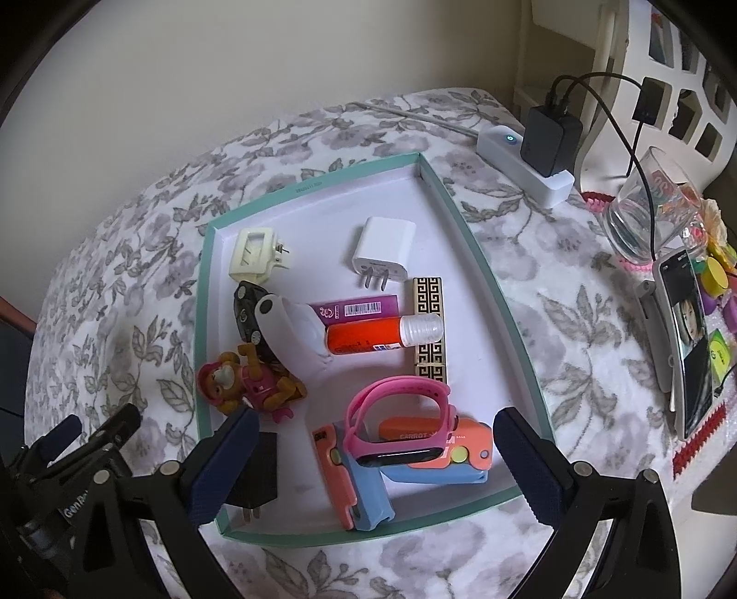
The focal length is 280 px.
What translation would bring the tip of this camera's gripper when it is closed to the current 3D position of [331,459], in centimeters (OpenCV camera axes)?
(-2.6, 4.5, 2.8)

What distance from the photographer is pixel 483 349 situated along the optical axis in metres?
0.191

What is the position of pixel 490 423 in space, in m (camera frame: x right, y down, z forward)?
(0.079, 0.067, 0.172)

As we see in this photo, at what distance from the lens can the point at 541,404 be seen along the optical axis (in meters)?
0.147

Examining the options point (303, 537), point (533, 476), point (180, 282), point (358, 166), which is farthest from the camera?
point (180, 282)

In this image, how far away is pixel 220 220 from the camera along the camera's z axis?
253 mm

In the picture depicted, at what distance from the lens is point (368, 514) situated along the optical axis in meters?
0.131

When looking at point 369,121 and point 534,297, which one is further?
point 369,121

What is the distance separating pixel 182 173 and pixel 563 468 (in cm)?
61.2

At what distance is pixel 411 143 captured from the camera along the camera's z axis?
293mm

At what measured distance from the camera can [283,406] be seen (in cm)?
18.3

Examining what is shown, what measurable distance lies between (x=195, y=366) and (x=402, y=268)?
6.92 inches

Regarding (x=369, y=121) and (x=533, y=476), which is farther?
(x=369, y=121)

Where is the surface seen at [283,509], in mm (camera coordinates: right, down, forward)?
(-66, 134, 167)

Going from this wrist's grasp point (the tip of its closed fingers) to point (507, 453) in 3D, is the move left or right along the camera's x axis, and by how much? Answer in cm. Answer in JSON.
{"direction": "right", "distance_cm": 4.9}

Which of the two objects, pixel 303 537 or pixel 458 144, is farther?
pixel 458 144

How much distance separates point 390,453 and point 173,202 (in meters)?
0.462

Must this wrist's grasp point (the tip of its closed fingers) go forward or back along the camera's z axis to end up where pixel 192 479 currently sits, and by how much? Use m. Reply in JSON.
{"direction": "back", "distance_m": 0.071}

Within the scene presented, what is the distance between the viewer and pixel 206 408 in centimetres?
18.5

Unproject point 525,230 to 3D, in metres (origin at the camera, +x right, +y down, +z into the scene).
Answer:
(0.140, -0.087, 0.225)

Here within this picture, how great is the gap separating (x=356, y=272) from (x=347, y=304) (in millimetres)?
37

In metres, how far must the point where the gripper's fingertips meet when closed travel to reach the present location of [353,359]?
0.076

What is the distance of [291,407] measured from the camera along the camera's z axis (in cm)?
19.5

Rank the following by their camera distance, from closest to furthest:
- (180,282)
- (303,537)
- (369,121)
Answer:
(303,537)
(180,282)
(369,121)

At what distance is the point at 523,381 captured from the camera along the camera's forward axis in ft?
0.545

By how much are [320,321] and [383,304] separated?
46mm

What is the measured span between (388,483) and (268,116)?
21.23 inches
